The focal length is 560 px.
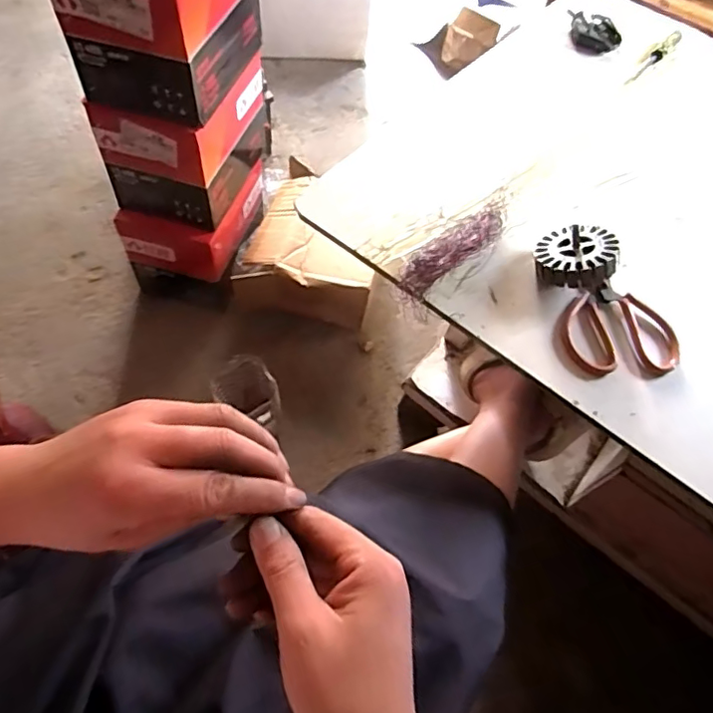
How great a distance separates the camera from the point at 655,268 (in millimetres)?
666

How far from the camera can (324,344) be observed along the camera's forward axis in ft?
3.597

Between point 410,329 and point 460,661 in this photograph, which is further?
point 410,329

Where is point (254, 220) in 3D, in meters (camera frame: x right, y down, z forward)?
(-0.209, -0.279, 1.139)

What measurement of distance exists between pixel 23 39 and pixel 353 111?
95.3 cm

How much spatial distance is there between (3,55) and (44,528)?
171.3 cm

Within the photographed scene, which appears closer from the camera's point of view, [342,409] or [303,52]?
[342,409]

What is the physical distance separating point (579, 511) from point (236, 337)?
0.685 metres

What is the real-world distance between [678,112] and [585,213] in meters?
0.289

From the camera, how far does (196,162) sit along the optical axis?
0.851 meters

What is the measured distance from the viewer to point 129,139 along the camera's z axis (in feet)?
2.777

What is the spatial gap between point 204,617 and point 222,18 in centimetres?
75.7

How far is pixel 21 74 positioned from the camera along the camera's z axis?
1452mm

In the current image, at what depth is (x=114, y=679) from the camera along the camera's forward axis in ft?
1.394

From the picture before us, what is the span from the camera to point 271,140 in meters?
1.365

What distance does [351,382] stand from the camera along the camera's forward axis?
1.058 m

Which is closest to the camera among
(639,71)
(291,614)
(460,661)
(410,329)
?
(291,614)

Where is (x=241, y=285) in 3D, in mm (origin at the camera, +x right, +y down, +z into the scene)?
(-209, -129, 1009)

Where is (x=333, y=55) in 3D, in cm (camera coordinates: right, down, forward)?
(-6.4, -82.5, 151.8)

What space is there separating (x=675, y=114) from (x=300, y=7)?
997mm

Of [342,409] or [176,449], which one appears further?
[342,409]

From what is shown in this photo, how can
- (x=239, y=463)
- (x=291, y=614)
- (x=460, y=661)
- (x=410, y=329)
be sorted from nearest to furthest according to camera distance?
(x=291, y=614), (x=239, y=463), (x=460, y=661), (x=410, y=329)

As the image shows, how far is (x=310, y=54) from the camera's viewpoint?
1.518 meters
